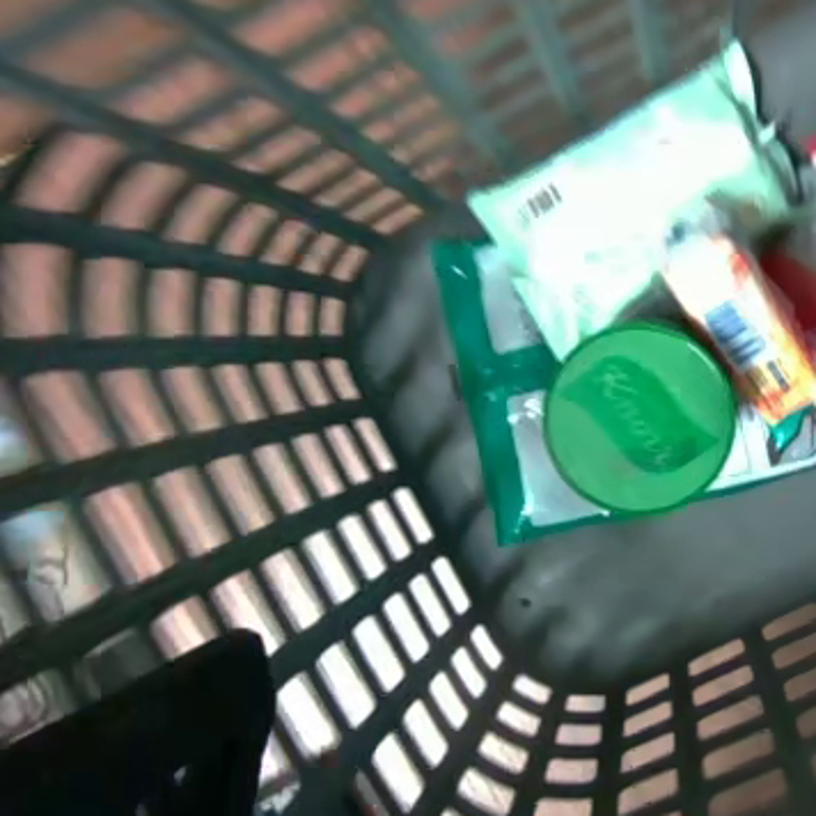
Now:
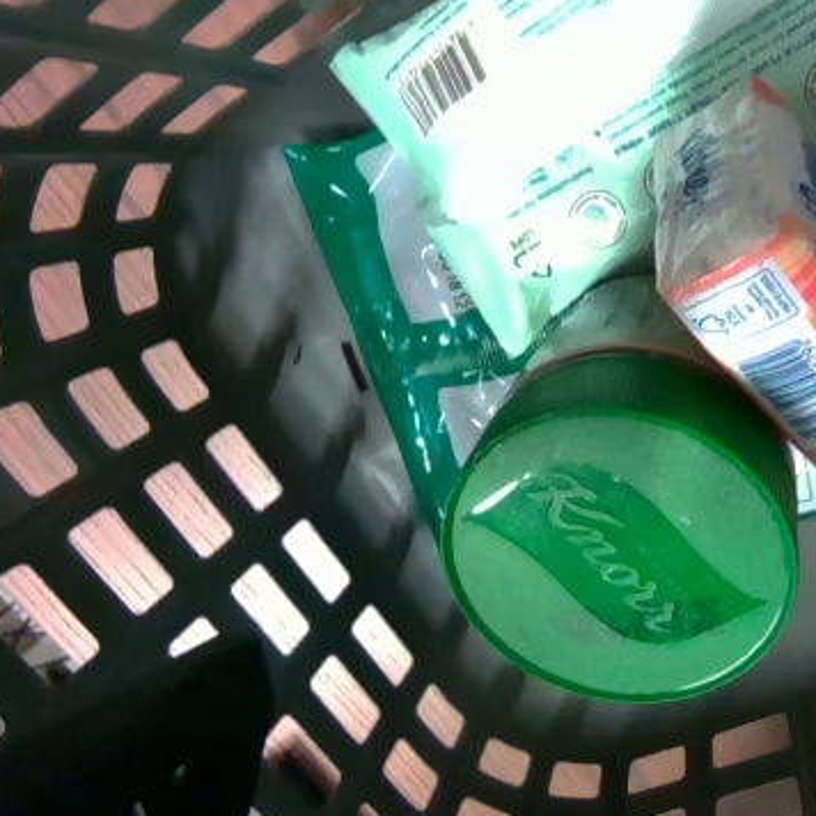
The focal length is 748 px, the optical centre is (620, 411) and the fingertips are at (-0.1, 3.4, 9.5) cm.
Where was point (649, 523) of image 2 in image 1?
[657, 393]
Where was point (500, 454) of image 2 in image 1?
[578, 358]
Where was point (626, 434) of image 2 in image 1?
[647, 339]
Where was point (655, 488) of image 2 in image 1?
[661, 371]
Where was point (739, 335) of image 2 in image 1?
[700, 293]
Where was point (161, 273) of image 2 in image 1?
[344, 318]
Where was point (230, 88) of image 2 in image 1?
[414, 207]
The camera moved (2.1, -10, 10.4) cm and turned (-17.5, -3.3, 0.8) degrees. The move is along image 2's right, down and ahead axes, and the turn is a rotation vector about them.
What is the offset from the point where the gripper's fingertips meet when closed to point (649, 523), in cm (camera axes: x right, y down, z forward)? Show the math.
In image 1: (657, 393)
Lens distortion: small
Corrected for the turn = (657, 393) rotated by (17.5, 3.3, -0.8) degrees = (702, 154)
Disparity in y = 154 - 523 = -369 px
Pixels from centre = 154 - 411 = -257 px
Depth = (focal length × move down - pixels from centre × move ahead) / disparity = (748 × (-10) - (-257) × 10.4) / (-369) = (-7480 - (-2672.8)) / (-369) = -4807.2 / (-369) = 13.0 cm
Right of the camera = (x - centre x) × depth / focal length = (649 - 620) × 13.0 / 748 = 0.5 cm
Down from the camera = (y - centre y) × depth / focal length = (523 - 411) × 13.0 / 748 = 1.9 cm
Offset = (right, down, depth) - fingertips = (0.5, 1.9, 13.0) - (-0.1, 3.4, 9.5) = (0.6, -1.5, 3.5) cm
Between the fingers? no
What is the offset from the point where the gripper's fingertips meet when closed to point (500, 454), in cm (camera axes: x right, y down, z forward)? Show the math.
In image 1: (578, 358)
Lens distortion: small
Corrected for the turn = (578, 358) rotated by (17.5, 3.3, -0.8) degrees = (618, 116)
Disparity in y = 116 - 454 = -338 px
Pixels from centre = 116 - 411 = -295 px
Depth = (focal length × move down - pixels from centre × move ahead) / disparity = (748 × (-10) - (-295) × 10.4) / (-338) = (-7480 - (-3068)) / (-338) = -4412 / (-338) = 13.1 cm
Right of the camera = (x - centre x) × depth / focal length = (500 - 620) × 13.1 / 748 = -2.1 cm
Down from the camera = (y - centre y) × depth / focal length = (454 - 411) × 13.1 / 748 = 0.8 cm
Offset = (right, down, depth) - fingertips = (-2.1, 0.8, 13.1) - (-0.1, 3.4, 9.5) = (-2.0, -2.6, 3.6) cm
Between the fingers? no
